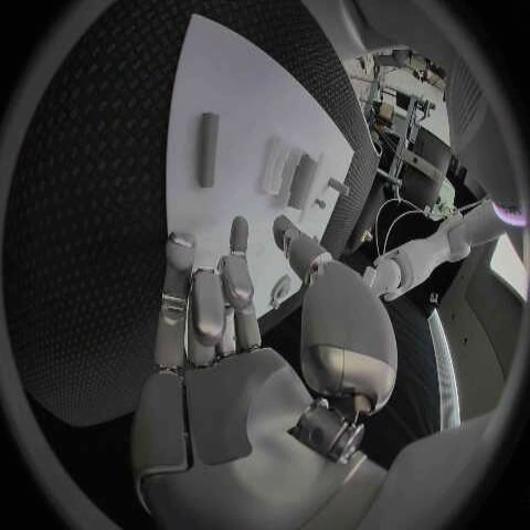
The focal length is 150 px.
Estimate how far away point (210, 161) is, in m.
0.11
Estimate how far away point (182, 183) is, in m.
0.11
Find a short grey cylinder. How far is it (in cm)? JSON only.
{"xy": [209, 131], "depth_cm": 9.2}
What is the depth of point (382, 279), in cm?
32.3
